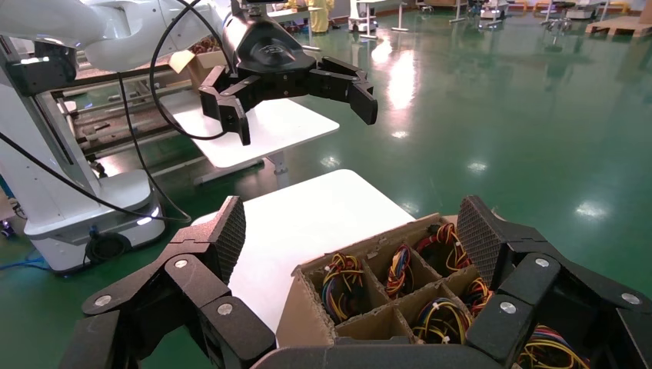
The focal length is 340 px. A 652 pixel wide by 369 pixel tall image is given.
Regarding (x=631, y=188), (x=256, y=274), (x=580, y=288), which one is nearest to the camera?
(x=580, y=288)

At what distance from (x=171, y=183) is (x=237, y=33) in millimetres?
2078

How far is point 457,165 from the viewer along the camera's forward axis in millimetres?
2192

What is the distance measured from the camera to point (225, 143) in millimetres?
1368

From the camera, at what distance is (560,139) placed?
2.372 meters

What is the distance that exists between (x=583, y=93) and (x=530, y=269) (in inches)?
150.68

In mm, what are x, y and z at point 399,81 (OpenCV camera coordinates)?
(757, -1134, 3569)

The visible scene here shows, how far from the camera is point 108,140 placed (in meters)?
1.967

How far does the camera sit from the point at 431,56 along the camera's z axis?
429.5 centimetres

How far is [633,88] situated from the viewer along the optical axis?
10.047 ft

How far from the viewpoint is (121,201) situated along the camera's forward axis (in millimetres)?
1589

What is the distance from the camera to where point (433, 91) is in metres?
3.291

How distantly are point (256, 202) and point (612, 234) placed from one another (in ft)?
5.534

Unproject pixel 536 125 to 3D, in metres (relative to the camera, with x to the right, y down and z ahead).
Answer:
(1.606, -0.483, 2.572)

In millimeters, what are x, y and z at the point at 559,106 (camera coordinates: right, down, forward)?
(1962, -695, 2823)

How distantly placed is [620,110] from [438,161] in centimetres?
174.6

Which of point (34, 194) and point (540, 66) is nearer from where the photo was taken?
point (34, 194)

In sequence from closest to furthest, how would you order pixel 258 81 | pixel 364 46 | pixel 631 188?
pixel 258 81 < pixel 631 188 < pixel 364 46

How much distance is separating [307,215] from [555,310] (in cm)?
89.1

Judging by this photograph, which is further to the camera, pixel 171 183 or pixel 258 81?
pixel 171 183

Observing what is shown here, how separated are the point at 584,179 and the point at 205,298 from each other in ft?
8.000

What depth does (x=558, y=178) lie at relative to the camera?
199.6 cm

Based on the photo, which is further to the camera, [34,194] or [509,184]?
[509,184]
